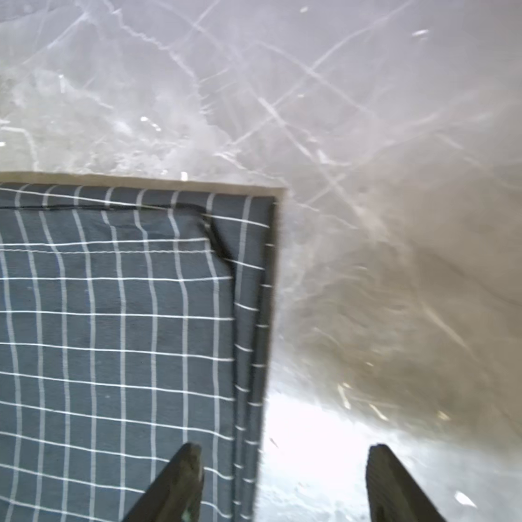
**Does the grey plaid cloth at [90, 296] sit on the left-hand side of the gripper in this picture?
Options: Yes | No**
Yes

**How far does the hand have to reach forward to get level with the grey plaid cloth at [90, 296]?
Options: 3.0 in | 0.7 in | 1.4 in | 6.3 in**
3.0 in

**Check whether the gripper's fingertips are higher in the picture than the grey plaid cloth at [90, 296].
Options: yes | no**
no

